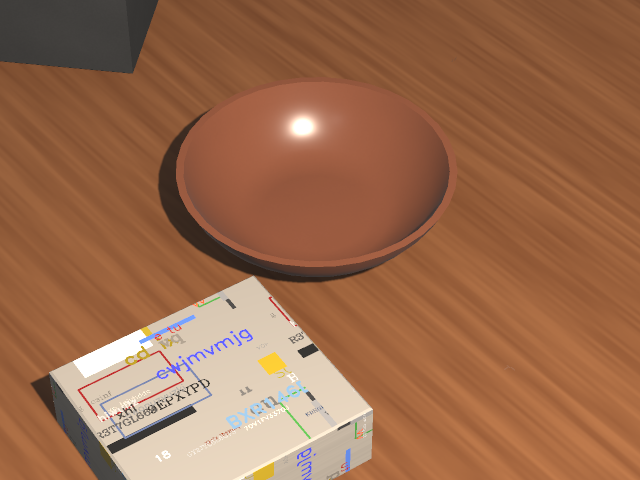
State how much farther from the camera the bowl at pixel (316, 175) is than the spot at (100, 371).
Answer:
Looks like 0.11 m.
How far is the spot at (166, 33) from where the picture was taken?
Answer:
Depth: 0.76 m.
What is the distance between the camera and the box at pixel (214, 398)?
Answer:
0.57 m or so.
Distance of the spot at (597, 437) from the lens?
Answer:
It's 0.59 m away.
What's the depth of the spot at (411, 132) in this frame?
Answer:
The spot at (411, 132) sits about 0.68 m away.
